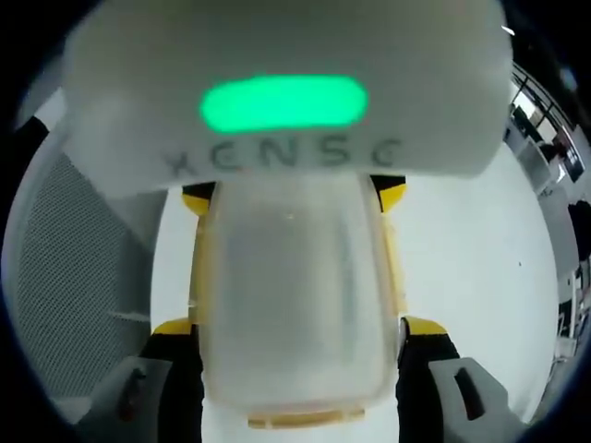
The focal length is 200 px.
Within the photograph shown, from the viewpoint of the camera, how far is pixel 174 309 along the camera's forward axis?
0.156 meters

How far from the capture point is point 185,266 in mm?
177

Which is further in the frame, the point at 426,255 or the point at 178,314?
the point at 426,255

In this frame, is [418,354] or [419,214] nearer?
[418,354]

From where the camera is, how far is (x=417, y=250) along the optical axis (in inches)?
7.59

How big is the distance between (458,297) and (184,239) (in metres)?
0.332

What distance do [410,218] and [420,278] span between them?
0.073 metres

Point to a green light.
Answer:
(282, 102)

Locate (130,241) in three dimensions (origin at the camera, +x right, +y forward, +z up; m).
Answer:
(-0.210, 0.178, -0.017)

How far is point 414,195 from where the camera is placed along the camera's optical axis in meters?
0.225

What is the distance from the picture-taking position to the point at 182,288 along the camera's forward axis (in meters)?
0.167

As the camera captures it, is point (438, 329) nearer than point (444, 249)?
Yes

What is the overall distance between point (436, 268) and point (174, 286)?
0.953ft

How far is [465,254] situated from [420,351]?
22.2cm

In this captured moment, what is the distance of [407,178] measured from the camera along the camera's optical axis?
0.238 metres

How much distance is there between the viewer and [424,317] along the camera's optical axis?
16.1cm

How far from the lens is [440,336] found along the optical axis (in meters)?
0.067

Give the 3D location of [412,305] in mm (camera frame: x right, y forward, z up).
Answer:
(118, 167, -81)
